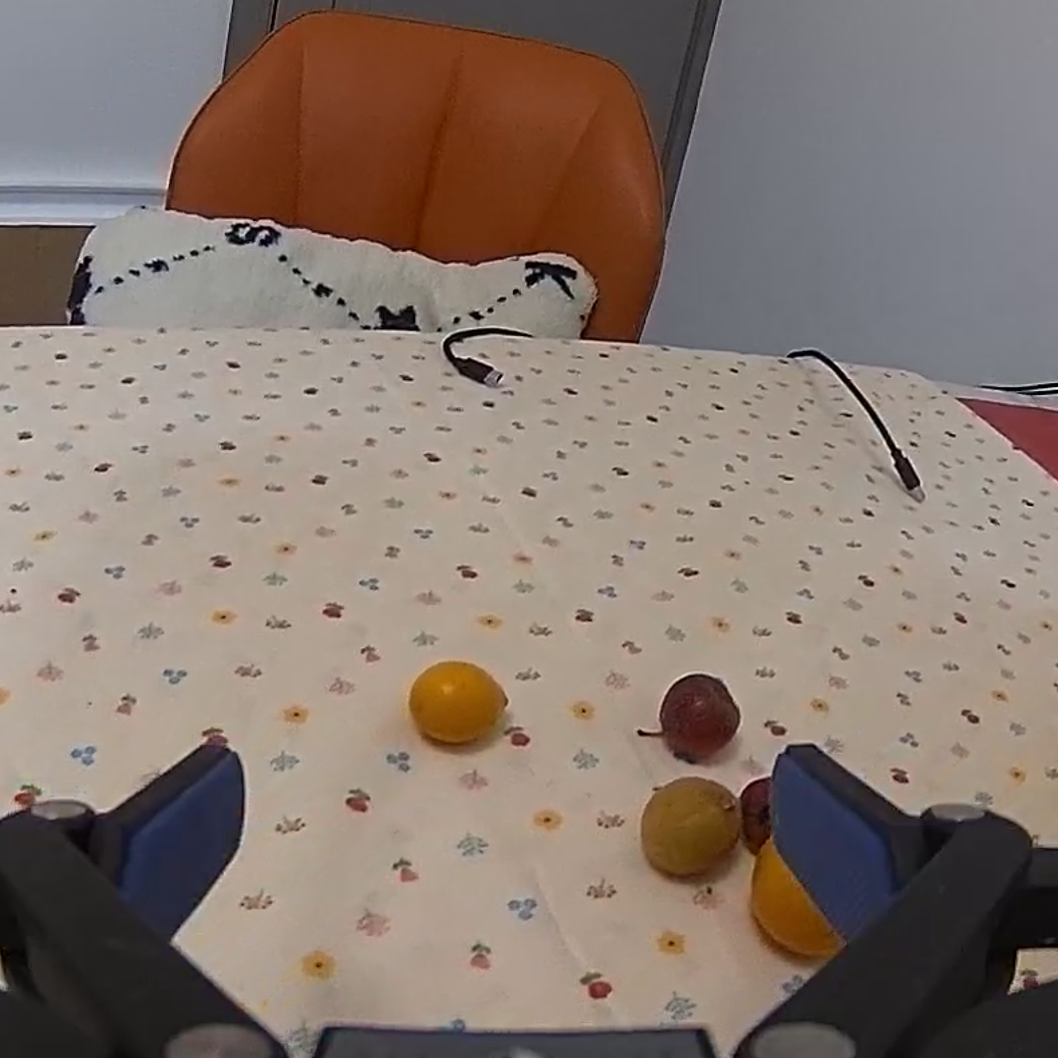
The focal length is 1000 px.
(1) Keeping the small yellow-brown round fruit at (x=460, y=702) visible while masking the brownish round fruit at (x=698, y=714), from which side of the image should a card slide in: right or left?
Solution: Right
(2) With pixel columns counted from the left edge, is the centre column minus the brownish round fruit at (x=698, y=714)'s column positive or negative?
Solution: Negative
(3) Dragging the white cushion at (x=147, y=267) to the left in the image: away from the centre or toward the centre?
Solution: Away from the centre
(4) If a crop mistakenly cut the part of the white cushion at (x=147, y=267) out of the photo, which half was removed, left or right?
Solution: Left
